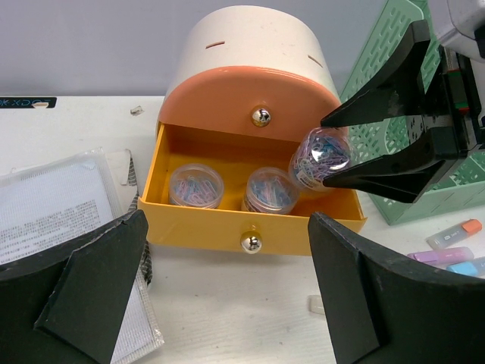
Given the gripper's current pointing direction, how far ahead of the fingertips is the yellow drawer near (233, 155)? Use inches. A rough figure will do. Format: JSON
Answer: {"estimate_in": 9}
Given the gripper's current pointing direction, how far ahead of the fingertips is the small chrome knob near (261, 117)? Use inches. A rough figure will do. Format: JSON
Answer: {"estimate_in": 7}
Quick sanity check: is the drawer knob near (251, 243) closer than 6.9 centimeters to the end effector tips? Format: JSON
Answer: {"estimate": false}
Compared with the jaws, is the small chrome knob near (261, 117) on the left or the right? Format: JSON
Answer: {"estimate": "right"}
